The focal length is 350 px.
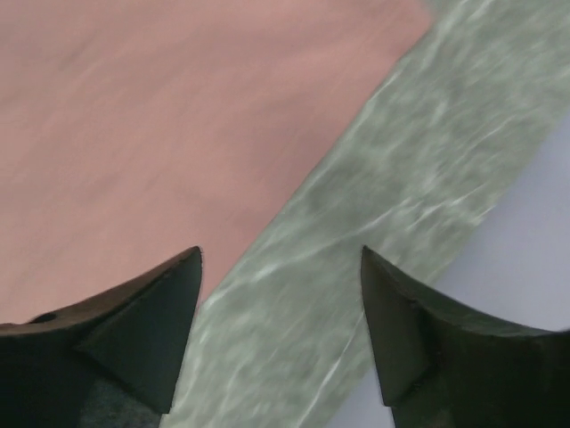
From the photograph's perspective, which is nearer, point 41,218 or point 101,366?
point 101,366

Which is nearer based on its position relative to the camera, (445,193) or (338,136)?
(338,136)

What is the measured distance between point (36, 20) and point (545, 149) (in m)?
0.374

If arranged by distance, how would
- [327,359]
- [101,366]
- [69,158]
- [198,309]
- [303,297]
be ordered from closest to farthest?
[101,366] < [69,158] < [198,309] < [303,297] < [327,359]

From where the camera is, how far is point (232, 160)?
22.4 cm

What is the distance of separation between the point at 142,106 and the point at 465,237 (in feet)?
0.919

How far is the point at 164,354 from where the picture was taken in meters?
0.108

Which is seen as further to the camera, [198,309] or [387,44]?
[198,309]

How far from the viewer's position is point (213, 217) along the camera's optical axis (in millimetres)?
234

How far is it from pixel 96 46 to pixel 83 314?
0.158 m

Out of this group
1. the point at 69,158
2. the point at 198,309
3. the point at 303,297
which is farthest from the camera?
the point at 303,297

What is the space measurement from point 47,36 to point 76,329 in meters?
0.173

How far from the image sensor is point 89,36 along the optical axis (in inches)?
7.00

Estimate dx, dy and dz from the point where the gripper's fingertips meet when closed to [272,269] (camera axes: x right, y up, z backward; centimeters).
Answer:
(-1.0, -2.5, -11.4)

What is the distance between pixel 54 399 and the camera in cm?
6.3

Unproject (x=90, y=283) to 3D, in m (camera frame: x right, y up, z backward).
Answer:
(-0.130, -0.046, -0.224)

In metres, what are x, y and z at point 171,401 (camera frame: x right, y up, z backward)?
(-0.040, -0.063, -0.116)

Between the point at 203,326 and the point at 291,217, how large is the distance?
0.107 meters

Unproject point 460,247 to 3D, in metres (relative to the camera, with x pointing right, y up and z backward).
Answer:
(0.154, -0.032, -0.317)

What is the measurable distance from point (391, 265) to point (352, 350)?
9.02 inches

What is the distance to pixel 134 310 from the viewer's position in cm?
8.9

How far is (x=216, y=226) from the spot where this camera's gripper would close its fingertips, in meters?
0.099

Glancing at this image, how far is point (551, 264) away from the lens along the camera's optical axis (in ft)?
0.926

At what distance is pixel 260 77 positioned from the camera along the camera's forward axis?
21.1 centimetres

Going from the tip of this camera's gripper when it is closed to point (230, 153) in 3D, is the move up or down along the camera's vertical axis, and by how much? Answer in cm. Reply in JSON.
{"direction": "up", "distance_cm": 5.5}

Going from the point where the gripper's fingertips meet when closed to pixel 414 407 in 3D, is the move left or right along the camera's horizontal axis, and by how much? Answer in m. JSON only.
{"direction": "right", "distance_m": 0.035}

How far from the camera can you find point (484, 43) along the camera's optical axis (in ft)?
0.814
